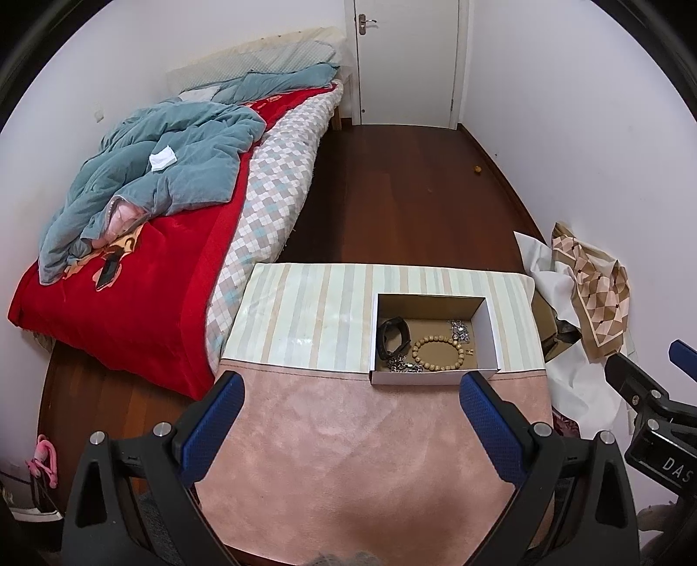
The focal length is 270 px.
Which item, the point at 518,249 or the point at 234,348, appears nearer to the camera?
the point at 234,348

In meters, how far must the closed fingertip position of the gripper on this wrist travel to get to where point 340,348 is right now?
0.298

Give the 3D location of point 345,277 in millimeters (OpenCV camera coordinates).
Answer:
(-10, -33, 502)

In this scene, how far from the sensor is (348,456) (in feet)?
1.079

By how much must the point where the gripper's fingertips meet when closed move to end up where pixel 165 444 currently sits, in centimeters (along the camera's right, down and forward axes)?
(-5.7, 1.1, -7.3)

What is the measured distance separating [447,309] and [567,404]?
0.612 meters

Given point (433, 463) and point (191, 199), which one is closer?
point (433, 463)

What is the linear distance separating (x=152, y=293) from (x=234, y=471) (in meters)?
0.368

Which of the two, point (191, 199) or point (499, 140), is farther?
point (499, 140)

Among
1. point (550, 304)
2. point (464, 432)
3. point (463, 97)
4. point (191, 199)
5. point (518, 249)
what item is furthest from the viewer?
point (463, 97)

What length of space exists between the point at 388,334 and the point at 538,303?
669mm

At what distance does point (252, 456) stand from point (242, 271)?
1.118 feet

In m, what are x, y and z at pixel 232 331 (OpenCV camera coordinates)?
(-0.213, 0.065, 0.447)

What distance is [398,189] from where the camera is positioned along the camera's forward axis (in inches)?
54.66

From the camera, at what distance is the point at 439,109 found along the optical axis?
181.3 cm

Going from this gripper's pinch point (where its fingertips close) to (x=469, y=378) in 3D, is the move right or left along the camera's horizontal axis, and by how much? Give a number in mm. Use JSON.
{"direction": "right", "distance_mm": 52}

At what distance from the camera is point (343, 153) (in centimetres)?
166.7

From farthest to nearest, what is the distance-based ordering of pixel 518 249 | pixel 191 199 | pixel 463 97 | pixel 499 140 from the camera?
1. pixel 463 97
2. pixel 499 140
3. pixel 518 249
4. pixel 191 199

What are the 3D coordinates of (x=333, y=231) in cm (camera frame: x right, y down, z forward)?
(-8.1, -29.7, 121.3)

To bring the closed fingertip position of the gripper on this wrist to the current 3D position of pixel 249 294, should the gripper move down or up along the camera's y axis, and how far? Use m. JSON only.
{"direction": "up", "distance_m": 0.037}

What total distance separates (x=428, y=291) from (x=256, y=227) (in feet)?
1.309

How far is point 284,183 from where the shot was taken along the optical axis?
2.242 ft

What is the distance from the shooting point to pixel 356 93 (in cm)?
174.5

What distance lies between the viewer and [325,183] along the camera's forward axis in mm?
1452

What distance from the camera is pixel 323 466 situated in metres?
0.321

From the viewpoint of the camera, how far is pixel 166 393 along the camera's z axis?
2.627ft

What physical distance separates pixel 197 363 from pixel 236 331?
0.102m
